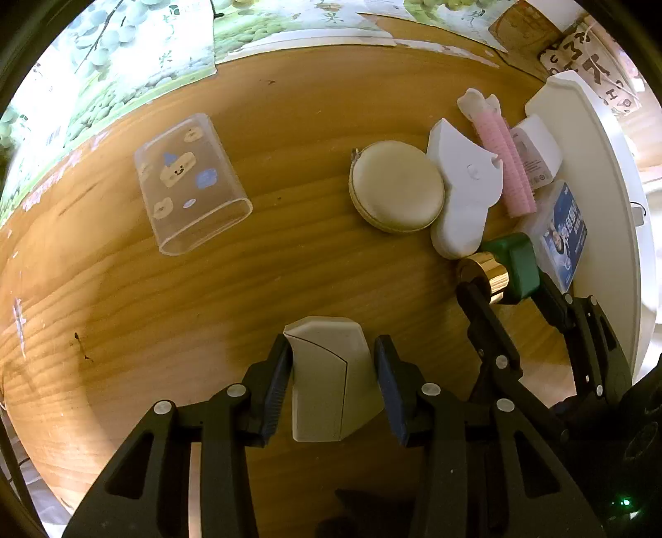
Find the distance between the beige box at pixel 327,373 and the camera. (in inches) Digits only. 4.1
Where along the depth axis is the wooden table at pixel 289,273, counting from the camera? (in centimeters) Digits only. 12.8
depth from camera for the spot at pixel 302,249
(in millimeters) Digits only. 129
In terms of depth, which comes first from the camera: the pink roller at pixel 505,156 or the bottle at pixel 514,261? bottle
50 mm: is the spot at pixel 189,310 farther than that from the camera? Yes.
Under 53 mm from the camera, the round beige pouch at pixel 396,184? No.
